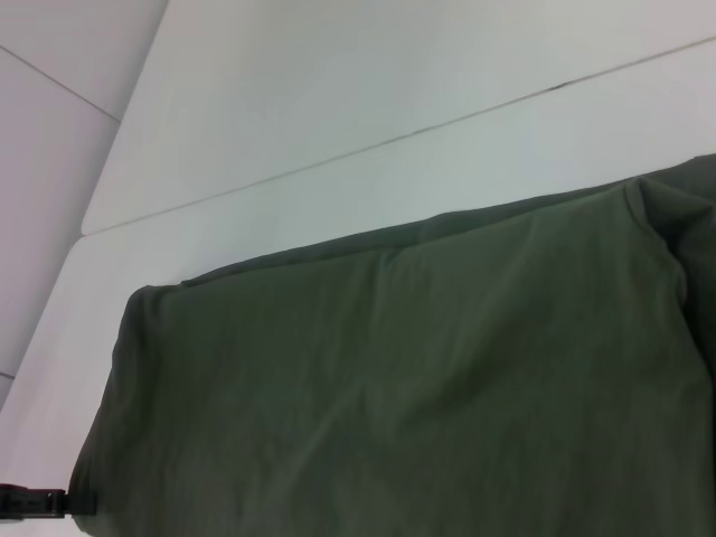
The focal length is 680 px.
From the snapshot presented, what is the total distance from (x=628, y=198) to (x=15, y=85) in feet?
2.809

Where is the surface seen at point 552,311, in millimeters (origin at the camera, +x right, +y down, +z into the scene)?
(89, 20, 326)

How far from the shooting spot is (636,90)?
15.27 inches

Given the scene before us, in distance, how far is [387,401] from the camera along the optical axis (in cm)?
40.6

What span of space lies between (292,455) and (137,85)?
74.8 centimetres

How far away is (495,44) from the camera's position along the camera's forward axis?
0.491 meters

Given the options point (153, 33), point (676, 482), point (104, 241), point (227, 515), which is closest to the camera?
point (676, 482)

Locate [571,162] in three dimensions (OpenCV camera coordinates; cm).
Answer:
(12.0, -6.3, 39.7)

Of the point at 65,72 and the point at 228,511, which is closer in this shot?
the point at 228,511

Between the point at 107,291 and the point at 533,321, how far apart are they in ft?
1.888

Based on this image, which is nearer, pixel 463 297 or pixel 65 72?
pixel 463 297

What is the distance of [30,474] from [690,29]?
2.318ft

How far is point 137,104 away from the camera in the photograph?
0.974m

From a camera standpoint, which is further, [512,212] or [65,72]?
[65,72]

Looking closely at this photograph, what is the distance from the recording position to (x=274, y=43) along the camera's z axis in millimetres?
749

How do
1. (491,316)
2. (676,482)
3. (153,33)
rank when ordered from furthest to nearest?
(153,33)
(491,316)
(676,482)

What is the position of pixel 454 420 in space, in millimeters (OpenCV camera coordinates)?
(48, 80, 364)

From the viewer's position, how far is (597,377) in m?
0.313

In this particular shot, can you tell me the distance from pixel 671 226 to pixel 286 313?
30.1cm

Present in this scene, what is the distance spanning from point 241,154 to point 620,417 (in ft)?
1.613

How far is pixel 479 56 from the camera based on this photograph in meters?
0.497

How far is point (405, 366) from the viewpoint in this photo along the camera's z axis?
410 mm

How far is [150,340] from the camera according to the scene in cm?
58.8
